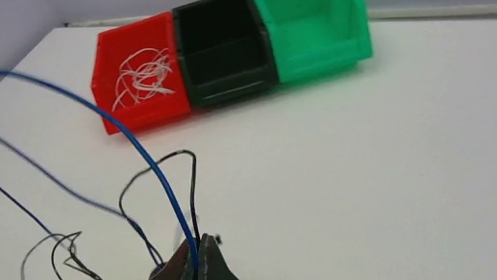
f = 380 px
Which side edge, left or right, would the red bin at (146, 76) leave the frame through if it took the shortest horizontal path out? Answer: left
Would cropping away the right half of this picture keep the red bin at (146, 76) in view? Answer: yes
